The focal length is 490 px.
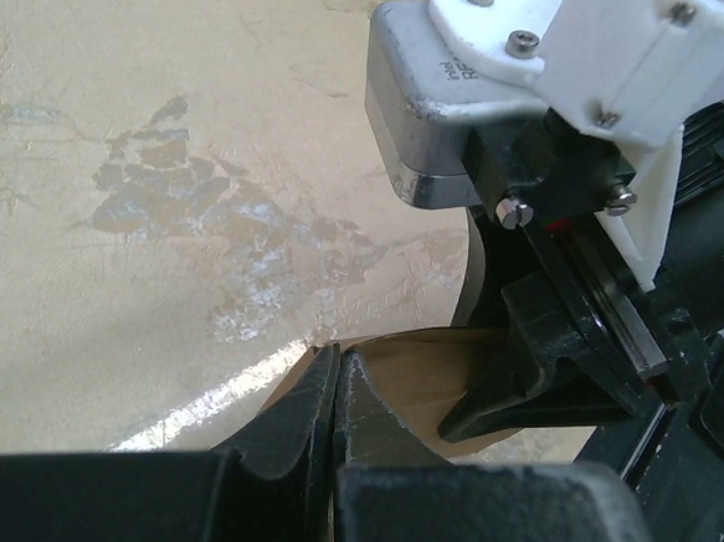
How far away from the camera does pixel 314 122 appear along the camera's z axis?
0.360 metres

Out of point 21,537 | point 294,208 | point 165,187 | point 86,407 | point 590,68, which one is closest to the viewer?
point 21,537

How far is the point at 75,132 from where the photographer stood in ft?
0.897

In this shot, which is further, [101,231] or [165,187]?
[165,187]

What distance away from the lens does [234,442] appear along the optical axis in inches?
3.18

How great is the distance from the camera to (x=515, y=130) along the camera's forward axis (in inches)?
3.14

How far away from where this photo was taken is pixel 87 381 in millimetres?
213

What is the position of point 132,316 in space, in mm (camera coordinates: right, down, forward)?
(-111, 22, 235)

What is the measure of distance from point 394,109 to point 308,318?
195 mm

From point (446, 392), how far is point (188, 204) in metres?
0.187

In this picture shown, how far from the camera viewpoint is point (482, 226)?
0.144 meters

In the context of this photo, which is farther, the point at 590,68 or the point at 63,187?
the point at 63,187

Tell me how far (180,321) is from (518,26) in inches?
8.19

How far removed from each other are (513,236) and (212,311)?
0.541 feet

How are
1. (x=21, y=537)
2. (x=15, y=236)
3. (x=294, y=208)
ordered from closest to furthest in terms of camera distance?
(x=21, y=537) → (x=15, y=236) → (x=294, y=208)

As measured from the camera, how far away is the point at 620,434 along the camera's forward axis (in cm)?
32.9

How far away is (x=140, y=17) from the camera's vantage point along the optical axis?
34.0cm

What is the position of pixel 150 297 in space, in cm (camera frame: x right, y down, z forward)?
(-10.6, 1.3, 24.3)

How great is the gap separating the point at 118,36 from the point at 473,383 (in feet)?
1.044

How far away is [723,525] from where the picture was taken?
314 mm

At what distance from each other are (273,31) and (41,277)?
10.67 inches

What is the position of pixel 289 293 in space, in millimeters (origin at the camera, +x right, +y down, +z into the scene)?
(-41, 13, 277)

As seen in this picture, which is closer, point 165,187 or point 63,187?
point 63,187
